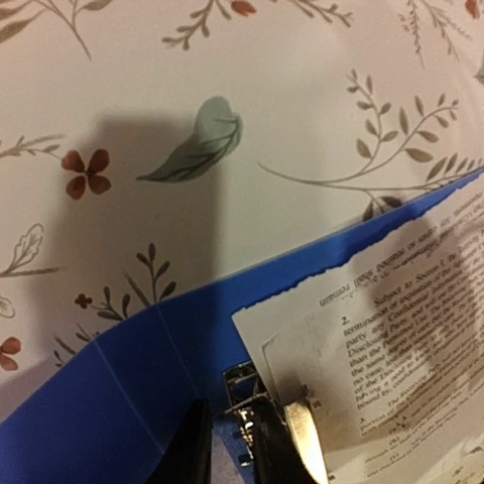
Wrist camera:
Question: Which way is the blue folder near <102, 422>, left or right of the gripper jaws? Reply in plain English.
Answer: The lateral correction needed for the blue folder near <102, 422> is to the left.

